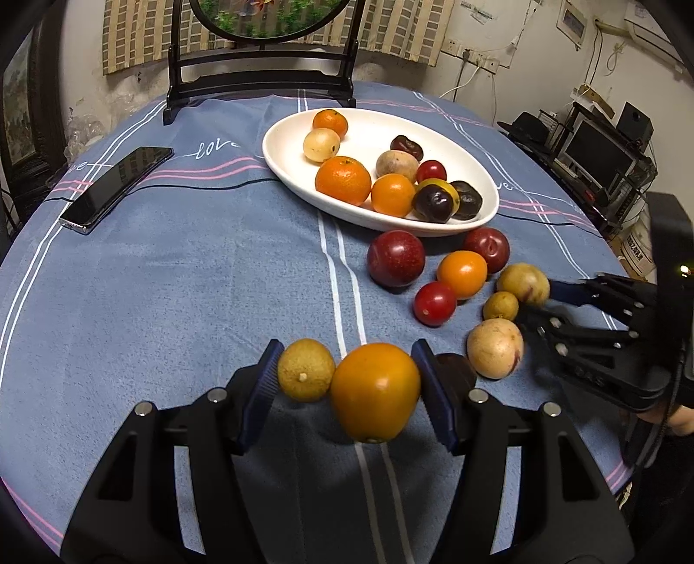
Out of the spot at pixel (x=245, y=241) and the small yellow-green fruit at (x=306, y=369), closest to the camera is the small yellow-green fruit at (x=306, y=369).
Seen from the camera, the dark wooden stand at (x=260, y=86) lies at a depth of 0.40 meters.
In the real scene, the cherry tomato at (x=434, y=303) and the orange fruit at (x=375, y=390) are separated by 0.08 meters, point to point.
